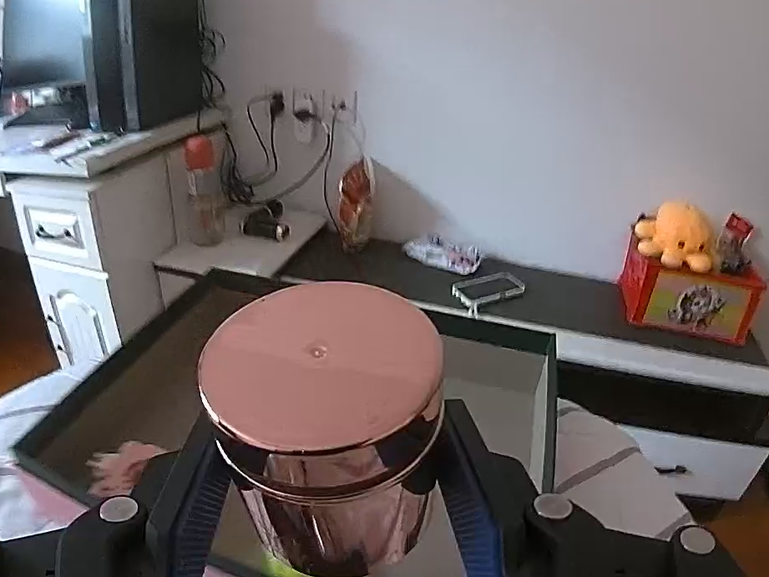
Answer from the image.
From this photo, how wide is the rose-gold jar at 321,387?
3.8 centimeters

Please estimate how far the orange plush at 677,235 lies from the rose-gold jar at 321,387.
110.1 centimeters

